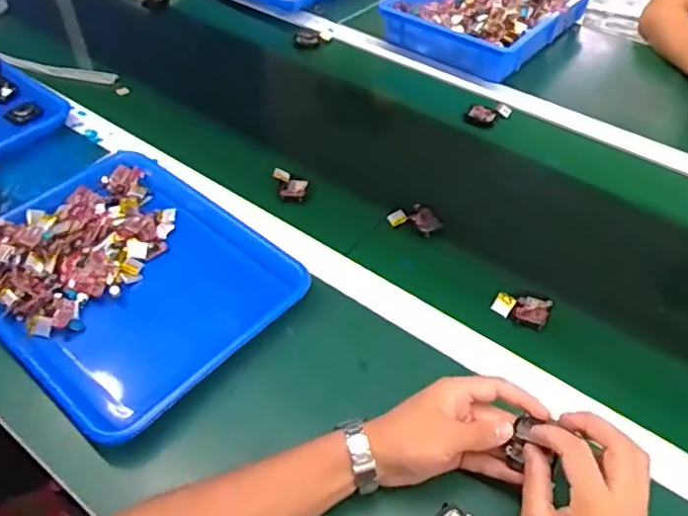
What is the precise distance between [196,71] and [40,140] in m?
0.25

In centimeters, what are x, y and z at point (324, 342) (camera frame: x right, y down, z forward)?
(-1.8, 8.2, 57.2)

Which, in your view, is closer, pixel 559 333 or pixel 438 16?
pixel 559 333

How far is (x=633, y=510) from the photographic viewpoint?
368mm

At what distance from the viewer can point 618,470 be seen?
1.254 ft

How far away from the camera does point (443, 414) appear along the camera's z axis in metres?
0.45

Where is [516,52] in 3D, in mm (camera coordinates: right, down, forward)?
(256, -305, 861)

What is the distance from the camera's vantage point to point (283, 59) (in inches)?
40.48

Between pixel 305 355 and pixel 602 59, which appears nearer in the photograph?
pixel 305 355

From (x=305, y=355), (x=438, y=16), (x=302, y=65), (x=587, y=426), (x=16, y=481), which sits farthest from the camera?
(x=302, y=65)

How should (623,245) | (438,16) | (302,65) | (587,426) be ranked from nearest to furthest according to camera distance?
(587,426) < (438,16) < (302,65) < (623,245)

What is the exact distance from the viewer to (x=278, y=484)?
431 mm

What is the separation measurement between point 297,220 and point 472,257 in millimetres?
212

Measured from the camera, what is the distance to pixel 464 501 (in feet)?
1.52

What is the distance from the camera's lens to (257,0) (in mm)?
1018

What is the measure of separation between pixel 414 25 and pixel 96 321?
65.1 centimetres

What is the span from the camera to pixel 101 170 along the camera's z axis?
731 mm

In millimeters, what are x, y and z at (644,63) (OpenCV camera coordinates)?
(518, -335, 993)

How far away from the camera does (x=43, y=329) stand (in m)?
0.57

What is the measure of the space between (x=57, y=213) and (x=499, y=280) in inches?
19.43

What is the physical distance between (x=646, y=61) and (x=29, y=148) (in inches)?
38.42

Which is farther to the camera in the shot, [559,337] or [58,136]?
[58,136]

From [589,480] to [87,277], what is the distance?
0.49 meters
